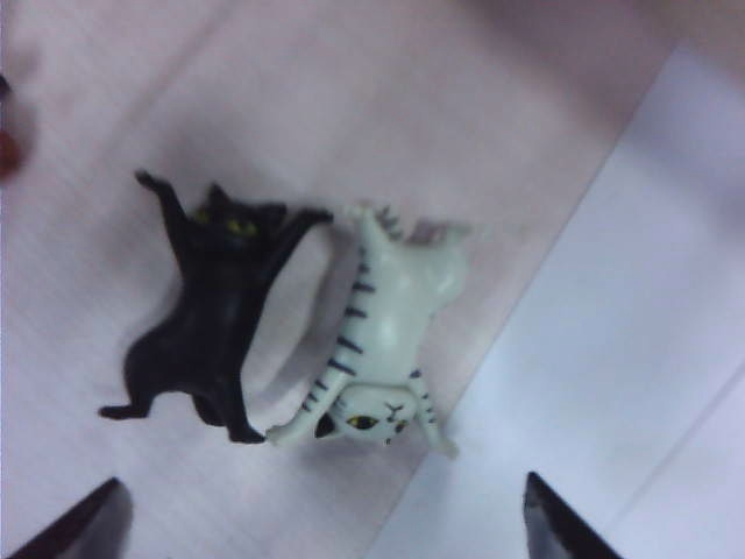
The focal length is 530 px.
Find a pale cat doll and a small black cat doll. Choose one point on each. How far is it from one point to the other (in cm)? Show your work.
Pale cat doll: at (368, 395), depth ≈ 11.3 cm
Small black cat doll: at (231, 249), depth ≈ 11.6 cm
Difference across the image ≈ 4.3 cm
Depth difference = 11.6 − 11.3 = 0.3 cm
Straight-line distance = √(difference across the image² + depth difference²) = √(4.3² + 0.3²) = 4.3 cm
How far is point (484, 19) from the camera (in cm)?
12.9
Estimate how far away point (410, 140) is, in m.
0.130
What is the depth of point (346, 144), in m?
0.131
